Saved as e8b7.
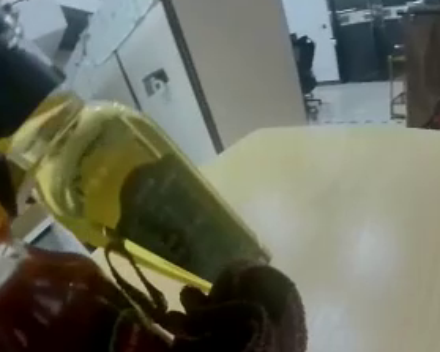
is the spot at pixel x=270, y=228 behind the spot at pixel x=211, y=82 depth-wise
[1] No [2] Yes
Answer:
[1]
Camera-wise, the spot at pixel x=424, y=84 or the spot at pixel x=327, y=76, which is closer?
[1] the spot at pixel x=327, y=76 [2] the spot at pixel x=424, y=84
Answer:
[2]
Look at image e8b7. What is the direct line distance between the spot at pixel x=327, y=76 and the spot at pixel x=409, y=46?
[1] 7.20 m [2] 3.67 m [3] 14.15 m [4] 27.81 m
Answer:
[2]
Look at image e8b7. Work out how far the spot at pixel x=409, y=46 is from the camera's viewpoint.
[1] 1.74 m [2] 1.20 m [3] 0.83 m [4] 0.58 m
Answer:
[2]
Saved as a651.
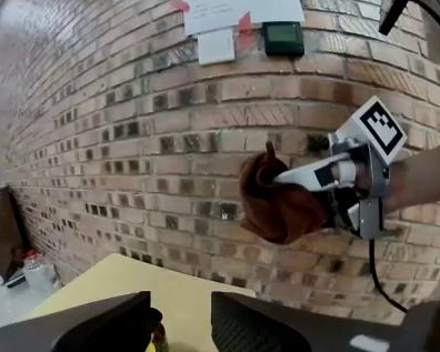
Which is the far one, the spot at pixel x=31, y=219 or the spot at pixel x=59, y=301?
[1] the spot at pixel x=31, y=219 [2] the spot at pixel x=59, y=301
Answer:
[1]
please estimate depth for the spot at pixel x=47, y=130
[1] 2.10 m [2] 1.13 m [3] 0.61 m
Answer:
[3]
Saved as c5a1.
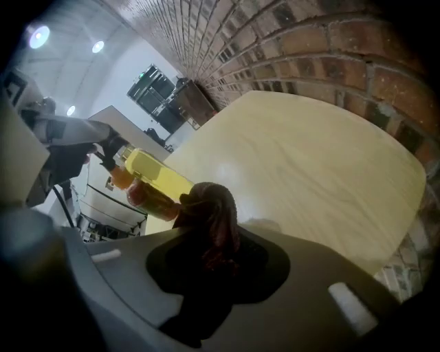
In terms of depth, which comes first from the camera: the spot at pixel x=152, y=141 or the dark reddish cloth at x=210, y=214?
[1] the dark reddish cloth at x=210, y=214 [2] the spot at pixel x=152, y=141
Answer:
[1]
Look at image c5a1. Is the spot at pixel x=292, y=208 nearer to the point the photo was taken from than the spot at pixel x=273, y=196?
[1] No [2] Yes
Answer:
[2]
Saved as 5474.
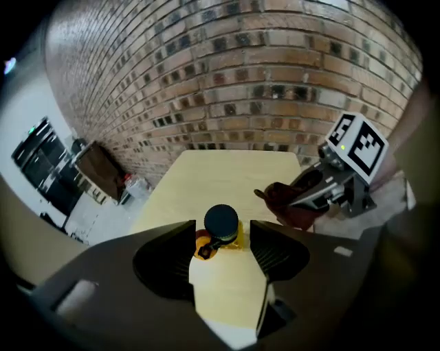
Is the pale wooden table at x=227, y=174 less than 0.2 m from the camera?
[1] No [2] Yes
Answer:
[1]
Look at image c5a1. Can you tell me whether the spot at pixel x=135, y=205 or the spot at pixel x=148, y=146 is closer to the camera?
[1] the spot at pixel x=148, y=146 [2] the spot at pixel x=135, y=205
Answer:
[2]
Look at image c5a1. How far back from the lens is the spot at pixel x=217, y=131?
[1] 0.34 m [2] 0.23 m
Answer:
[1]
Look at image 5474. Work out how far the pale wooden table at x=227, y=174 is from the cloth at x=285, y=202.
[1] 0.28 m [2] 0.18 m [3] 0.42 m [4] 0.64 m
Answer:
[1]
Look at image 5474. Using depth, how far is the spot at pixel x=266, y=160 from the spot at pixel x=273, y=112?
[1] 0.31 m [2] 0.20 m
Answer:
[2]
